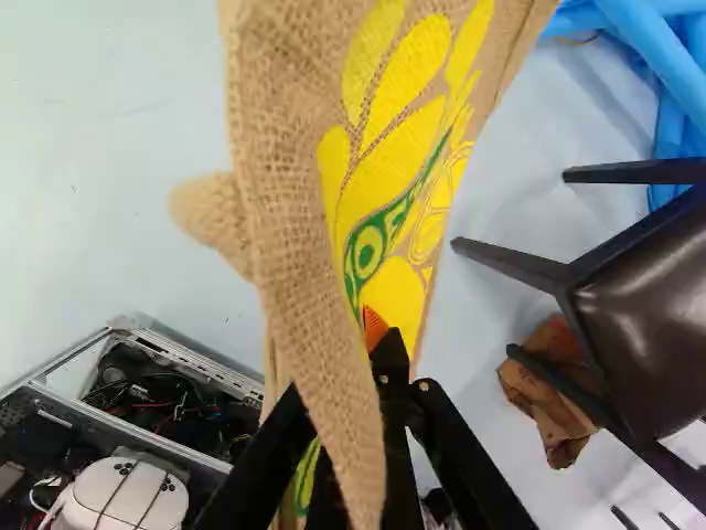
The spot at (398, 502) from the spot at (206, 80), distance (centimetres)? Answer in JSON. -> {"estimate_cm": 80.8}
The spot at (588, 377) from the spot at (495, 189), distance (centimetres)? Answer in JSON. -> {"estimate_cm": 55.6}
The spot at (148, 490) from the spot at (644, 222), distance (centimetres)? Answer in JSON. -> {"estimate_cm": 86.3}
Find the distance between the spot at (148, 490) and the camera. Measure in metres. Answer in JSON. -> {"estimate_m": 0.384}
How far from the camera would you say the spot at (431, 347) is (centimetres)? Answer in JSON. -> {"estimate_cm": 84.4}
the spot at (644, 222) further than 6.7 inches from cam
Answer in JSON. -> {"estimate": true}
